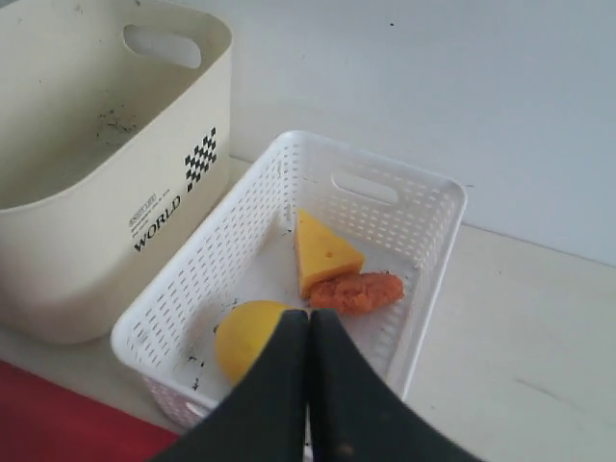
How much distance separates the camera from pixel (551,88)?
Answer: 33 centimetres
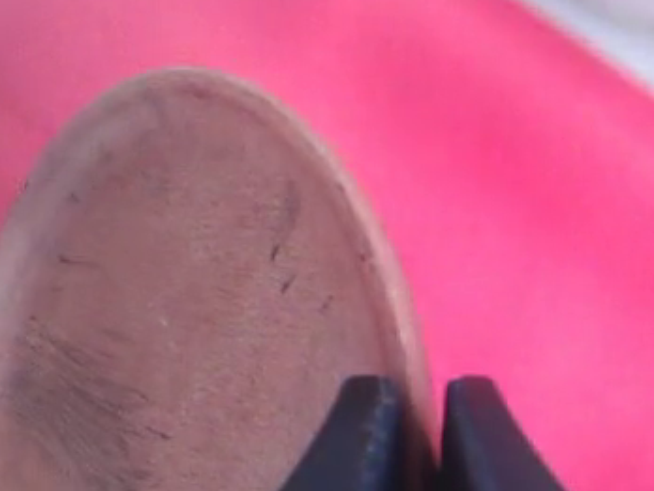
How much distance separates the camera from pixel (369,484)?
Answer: 9 centimetres
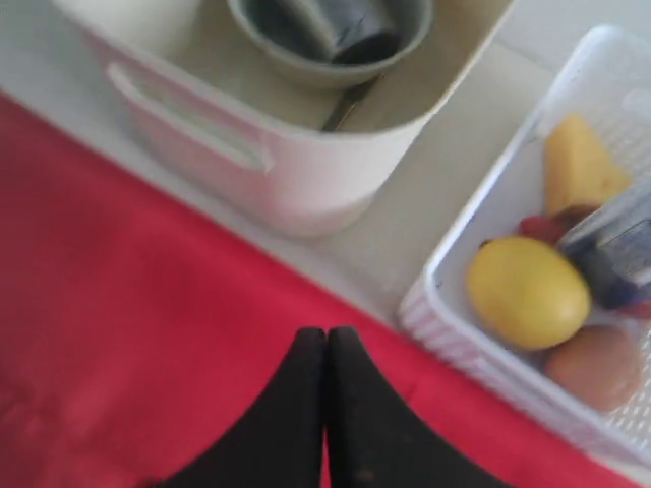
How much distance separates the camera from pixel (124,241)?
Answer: 29 centimetres
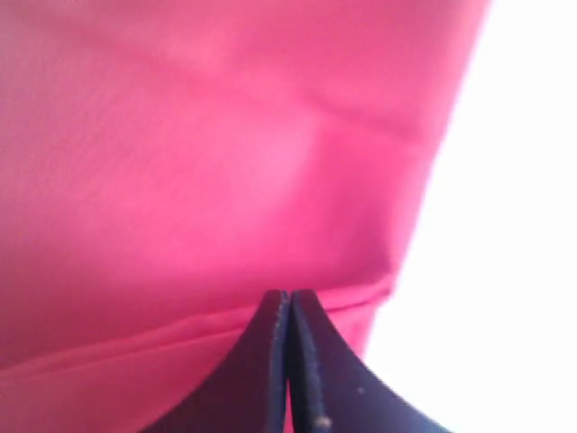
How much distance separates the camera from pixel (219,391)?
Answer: 7 centimetres
